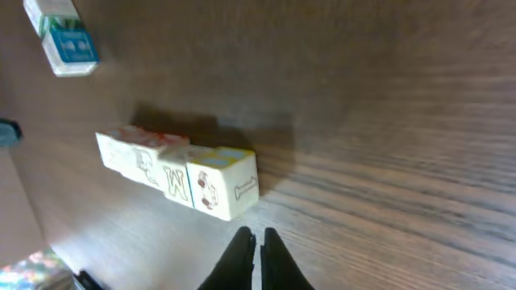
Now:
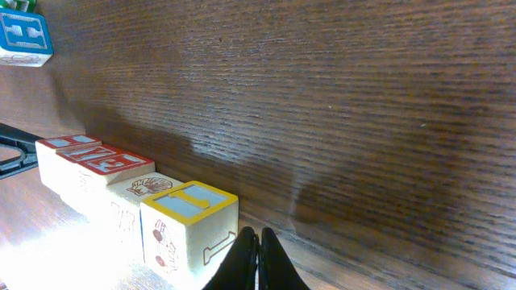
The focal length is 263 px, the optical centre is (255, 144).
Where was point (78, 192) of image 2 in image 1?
[139, 166]
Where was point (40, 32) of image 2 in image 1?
[87, 44]
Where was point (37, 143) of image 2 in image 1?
[97, 133]
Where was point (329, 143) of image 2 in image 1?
[318, 107]
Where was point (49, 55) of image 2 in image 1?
[95, 63]
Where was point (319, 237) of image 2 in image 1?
[318, 174]
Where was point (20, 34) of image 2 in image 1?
[73, 48]
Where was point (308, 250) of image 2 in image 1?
[311, 185]
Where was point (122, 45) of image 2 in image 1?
[158, 49]
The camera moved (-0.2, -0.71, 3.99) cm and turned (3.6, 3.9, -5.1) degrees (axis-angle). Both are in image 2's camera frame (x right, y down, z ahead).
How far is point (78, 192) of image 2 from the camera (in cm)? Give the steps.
Same point in image 1: (139, 166)
Lens distortion: small
Without the rotation = (139, 166) rotated by (-3.6, -3.9, 5.1) degrees = (114, 172)
Parallax in x = 114 - 78 = 36 px
Pixels from centre = 114 - 255 = -141 px
Depth = (focal length * move right - pixels from centre * move ahead) / parallax = (263 * (-0.2) - (-141) * 3.99) / 36 = (-52.6 - (-562.59)) / 36 = 509.99 / 36 = 14.2 cm
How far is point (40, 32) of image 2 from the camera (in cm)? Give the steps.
Same point in image 1: (87, 44)
Lens distortion: small
Without the rotation = (87, 44) rotated by (-3.6, -3.9, 5.1) degrees = (74, 43)
Parallax in x = 74 - 40 = 34 px
Pixels from centre = 74 - 255 = -181 px
Depth = (focal length * move right - pixels from centre * move ahead) / parallax = (263 * (-0.2) - (-181) * 3.99) / 34 = (-52.6 - (-722.19)) / 34 = 669.59 / 34 = 19.7 cm
